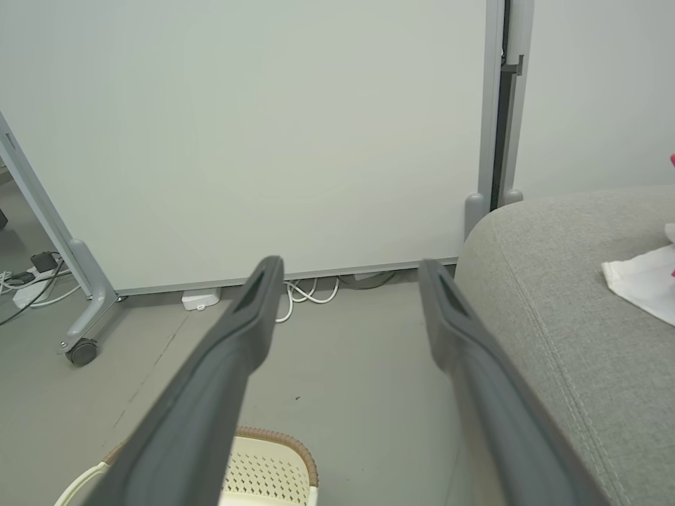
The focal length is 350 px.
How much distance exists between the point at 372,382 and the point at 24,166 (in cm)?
87.1

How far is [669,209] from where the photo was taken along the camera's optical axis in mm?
347

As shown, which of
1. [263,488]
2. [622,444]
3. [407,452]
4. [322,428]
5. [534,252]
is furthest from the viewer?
[322,428]

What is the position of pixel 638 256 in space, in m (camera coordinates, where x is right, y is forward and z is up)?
(0.270, 0.289, -0.004)

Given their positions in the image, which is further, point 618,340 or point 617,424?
point 618,340

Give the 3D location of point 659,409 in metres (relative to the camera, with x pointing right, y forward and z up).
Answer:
(0.196, 0.192, -0.095)

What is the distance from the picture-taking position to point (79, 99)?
0.67 meters

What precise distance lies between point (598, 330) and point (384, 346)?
50.5cm

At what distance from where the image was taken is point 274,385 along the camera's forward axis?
0.69m

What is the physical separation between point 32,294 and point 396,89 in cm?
126.5

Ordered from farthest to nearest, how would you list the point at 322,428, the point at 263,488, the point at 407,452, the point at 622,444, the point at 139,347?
the point at 139,347, the point at 322,428, the point at 407,452, the point at 263,488, the point at 622,444

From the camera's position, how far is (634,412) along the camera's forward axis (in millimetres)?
197

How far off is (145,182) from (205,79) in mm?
269

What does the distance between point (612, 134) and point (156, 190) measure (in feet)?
3.09

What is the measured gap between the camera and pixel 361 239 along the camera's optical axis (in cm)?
79.7

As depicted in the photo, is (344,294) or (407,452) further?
(344,294)

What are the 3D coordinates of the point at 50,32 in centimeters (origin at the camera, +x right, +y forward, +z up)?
(-51.3, 60.2, 39.4)

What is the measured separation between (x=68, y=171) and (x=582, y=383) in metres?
0.95

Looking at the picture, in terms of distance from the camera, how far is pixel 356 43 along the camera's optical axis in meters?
0.58

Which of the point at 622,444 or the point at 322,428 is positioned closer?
the point at 622,444

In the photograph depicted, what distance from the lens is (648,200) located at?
1.228ft

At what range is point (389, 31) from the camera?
0.57 m

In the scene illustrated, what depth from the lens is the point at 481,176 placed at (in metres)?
0.70
